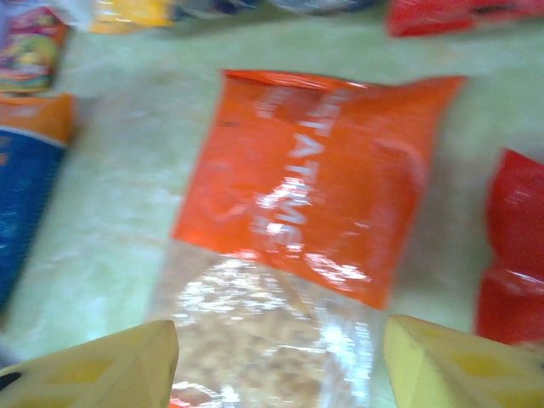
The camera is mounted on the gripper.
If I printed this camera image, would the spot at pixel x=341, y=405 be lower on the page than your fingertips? yes
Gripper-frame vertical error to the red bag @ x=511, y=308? down: 0.04 meters
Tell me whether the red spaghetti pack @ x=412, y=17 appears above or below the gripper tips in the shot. above
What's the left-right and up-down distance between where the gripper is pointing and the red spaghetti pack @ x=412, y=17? right: 0.07 meters / up: 0.09 meters
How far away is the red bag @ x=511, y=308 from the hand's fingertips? about 0.13 meters
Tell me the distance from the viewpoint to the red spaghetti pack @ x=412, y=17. about 0.17 meters
